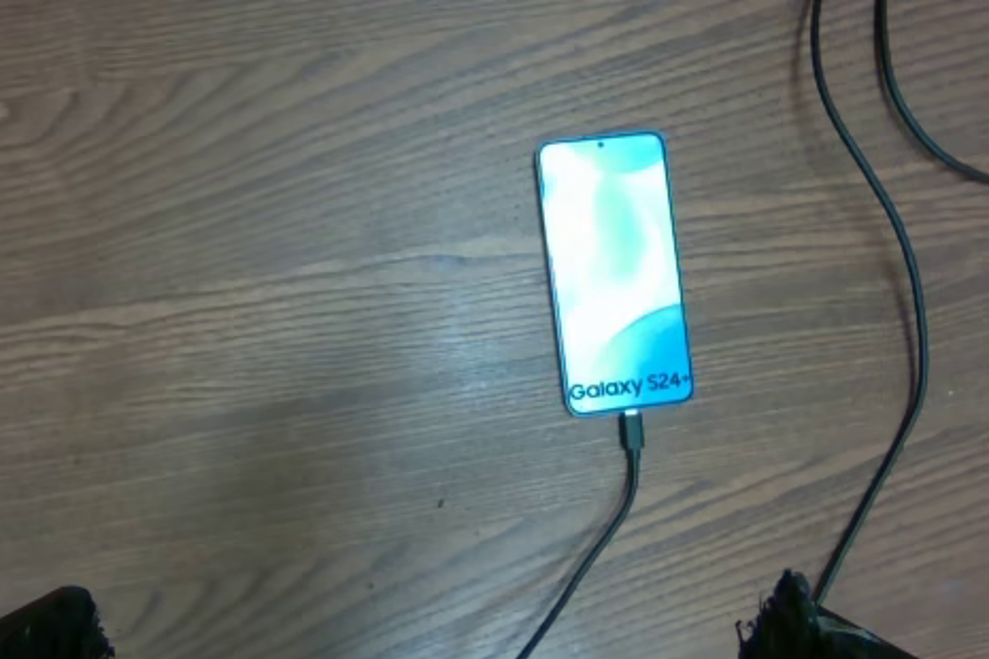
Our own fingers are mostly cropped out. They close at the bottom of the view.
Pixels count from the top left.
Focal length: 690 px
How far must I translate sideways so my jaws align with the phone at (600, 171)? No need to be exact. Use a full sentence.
The sideways correction needed to align the end effector with the phone is 0.09 metres to the right.
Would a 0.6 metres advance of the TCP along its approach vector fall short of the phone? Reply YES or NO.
NO
